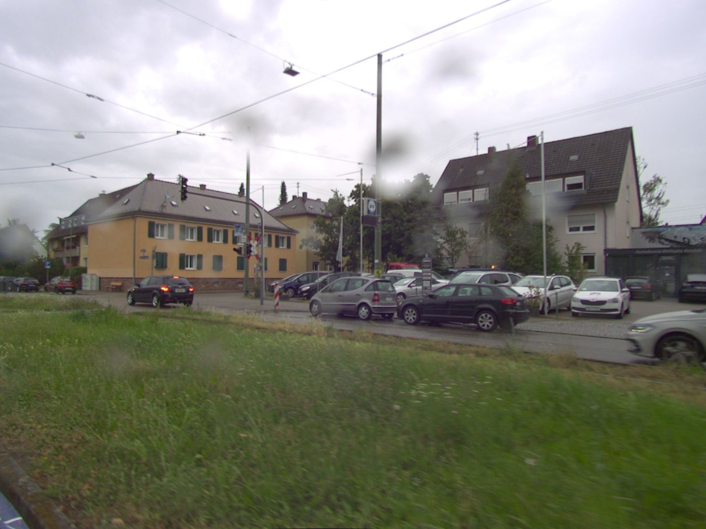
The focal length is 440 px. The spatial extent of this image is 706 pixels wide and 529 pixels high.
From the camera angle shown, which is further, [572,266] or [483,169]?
[483,169]

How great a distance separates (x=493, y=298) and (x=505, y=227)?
2329 cm

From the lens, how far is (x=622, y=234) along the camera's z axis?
3534cm

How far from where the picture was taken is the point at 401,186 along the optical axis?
49.0 meters

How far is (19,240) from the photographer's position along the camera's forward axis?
59.3m

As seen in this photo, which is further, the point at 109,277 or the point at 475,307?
the point at 109,277

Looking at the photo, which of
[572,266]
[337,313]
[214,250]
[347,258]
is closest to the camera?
[337,313]

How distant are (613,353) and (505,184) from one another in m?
27.7

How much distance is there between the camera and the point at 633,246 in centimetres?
3874

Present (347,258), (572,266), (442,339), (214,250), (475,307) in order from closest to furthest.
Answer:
(442,339)
(475,307)
(572,266)
(214,250)
(347,258)

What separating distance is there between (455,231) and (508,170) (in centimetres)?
675

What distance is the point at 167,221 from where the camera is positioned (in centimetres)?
3949

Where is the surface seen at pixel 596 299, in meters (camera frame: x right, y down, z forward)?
(8.96, 1.24, 16.86)

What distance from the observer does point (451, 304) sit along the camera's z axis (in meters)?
14.0

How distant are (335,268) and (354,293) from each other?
41729mm

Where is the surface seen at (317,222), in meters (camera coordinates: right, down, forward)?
(-4.72, -5.30, 56.60)

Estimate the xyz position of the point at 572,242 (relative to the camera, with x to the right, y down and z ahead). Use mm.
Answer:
(16799, -1670, 34889)

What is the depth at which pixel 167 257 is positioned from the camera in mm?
39367

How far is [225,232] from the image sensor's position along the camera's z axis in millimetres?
44673

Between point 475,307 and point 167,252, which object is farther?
point 167,252

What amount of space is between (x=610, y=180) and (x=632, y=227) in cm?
689

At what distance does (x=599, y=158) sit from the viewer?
3698cm

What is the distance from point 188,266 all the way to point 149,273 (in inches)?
166
